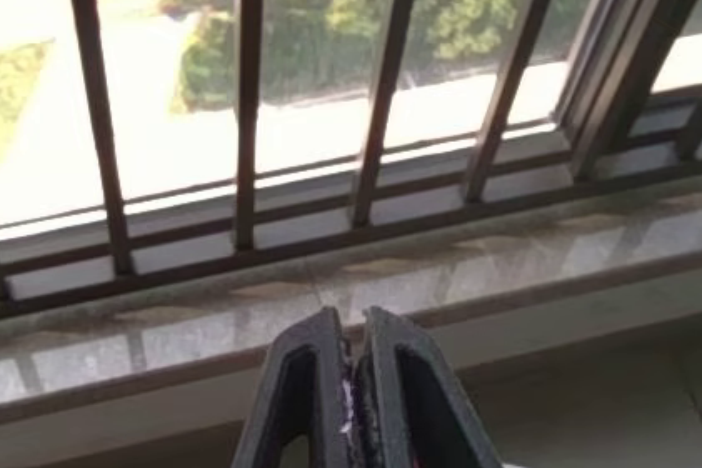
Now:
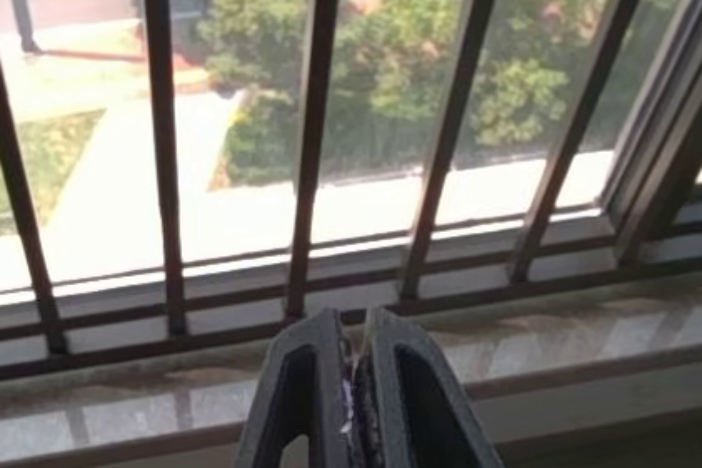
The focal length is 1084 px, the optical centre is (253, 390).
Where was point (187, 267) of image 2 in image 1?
[129, 204]
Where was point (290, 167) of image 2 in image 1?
[234, 94]
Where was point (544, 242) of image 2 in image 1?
[497, 160]
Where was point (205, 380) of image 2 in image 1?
[156, 320]
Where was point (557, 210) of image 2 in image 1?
[510, 127]
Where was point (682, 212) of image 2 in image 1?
[638, 123]
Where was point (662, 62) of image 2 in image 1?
out of view
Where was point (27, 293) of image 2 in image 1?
out of view
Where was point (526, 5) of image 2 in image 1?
out of view
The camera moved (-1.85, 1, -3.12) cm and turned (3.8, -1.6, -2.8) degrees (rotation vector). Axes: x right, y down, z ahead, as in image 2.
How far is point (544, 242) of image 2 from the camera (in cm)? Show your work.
Same point in image 1: (497, 160)
Lens distortion: small
Without the rotation = (497, 160) rotated by (-3.8, 1.6, 2.8) degrees = (535, 246)
Parallax in x = 535 − 544 = -9 px, too small to triangulate
Estimated depth ≈ 133.7 cm
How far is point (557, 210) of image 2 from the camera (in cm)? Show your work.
Same point in image 1: (510, 127)
Lens distortion: small
Without the rotation = (510, 127) rotated by (-3.8, 1.6, 2.8) degrees = (549, 214)
Parallax in x = 549 − 557 = -8 px, too small to triangulate
Estimated depth ≈ 134.2 cm
